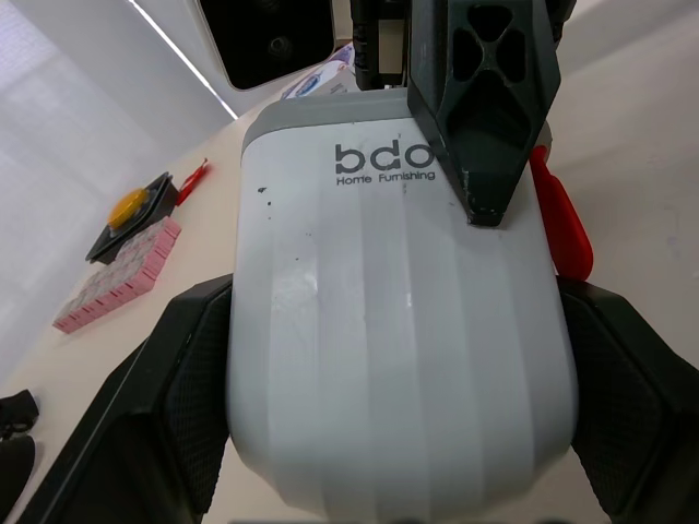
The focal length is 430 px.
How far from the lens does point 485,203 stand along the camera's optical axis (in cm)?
7.4

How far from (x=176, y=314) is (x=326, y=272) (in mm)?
28

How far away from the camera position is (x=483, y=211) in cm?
7.4

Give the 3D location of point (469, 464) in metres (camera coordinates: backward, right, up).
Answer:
(-0.064, 0.018, -0.031)

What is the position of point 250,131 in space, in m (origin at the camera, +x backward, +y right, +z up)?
(-0.099, -0.023, 0.030)

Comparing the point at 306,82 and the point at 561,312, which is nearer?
the point at 561,312

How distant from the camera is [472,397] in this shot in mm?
65

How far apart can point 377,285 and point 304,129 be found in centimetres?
4.1

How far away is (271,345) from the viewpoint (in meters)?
0.071

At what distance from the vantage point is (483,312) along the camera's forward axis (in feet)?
0.228

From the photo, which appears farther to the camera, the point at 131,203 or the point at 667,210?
the point at 131,203

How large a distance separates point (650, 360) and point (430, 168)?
0.047m

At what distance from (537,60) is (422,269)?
0.041 m

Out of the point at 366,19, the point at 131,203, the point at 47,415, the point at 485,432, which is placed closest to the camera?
the point at 485,432

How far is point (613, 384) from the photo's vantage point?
0.066m

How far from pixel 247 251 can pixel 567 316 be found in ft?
0.202

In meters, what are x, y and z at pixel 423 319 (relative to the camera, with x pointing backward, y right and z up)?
(-0.069, 0.012, -0.009)

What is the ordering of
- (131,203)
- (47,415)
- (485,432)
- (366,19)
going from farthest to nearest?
(131,203) → (47,415) → (366,19) → (485,432)

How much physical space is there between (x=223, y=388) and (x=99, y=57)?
98.1 centimetres

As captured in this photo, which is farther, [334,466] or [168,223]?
[168,223]

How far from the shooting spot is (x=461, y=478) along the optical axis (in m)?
0.064

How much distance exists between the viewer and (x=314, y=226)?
3.14 inches

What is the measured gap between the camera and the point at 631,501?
0.209 feet
